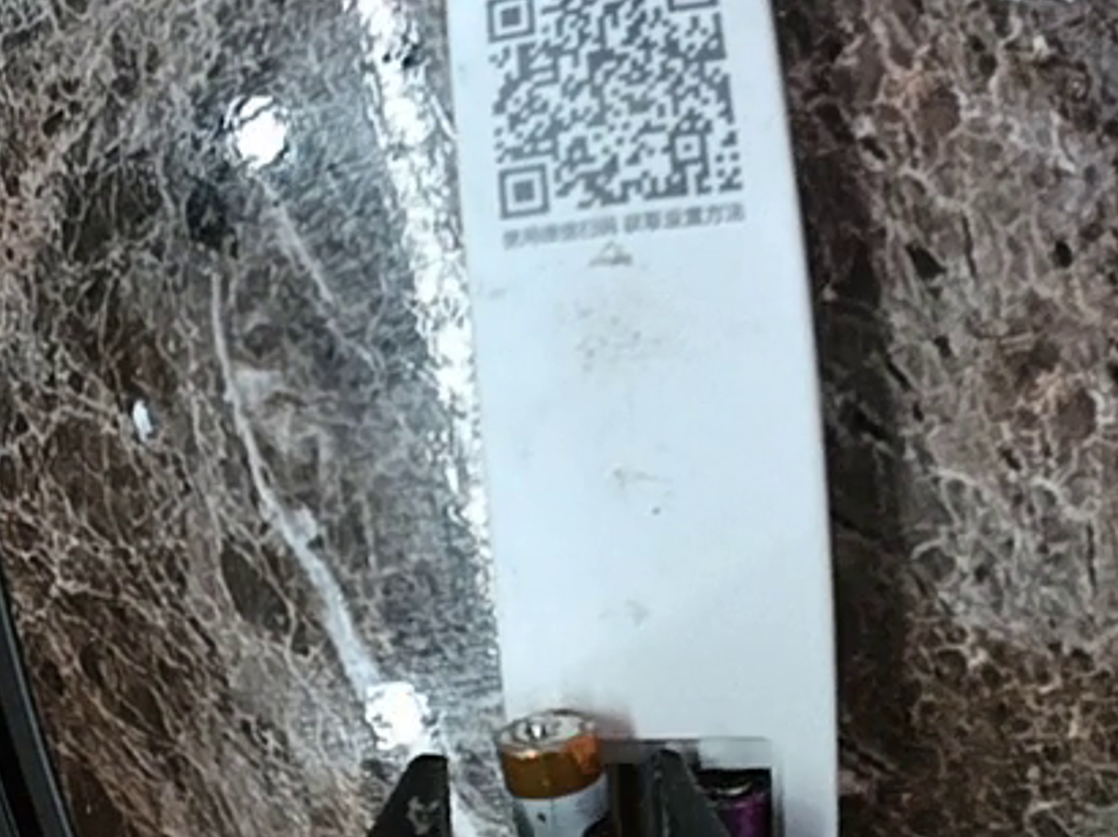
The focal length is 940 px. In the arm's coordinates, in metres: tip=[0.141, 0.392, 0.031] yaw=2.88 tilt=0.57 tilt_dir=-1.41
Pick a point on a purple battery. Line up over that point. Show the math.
Purple battery: pixel (740, 794)
Where the gripper would land: (544, 793)
Gap right in the picture ≈ 0.021 m
Gap up in the picture ≈ 0.003 m
Picture right, in the arm's axes = (cos(yaw), sin(yaw)) = (cos(2.88), sin(2.88)) = (-0.966, 0.259)
Picture up, in the arm's axes = (-sin(yaw), cos(yaw)) = (-0.259, -0.966)
Move = gap right * picture right + gap up * picture up = 0.021 * (-0.966, 0.259) + 0.003 * (-0.259, -0.966) = (-0.021, 0.003) m
New position = tip + move = (0.141, 0.392) + (-0.021, 0.003) = (0.120, 0.395) m
Distance to move = sqrt((-0.021)^2 + 0.003^2) = 0.021 m
Already lined up (within 0.02 m)? 0.021 >= 0.02, so no
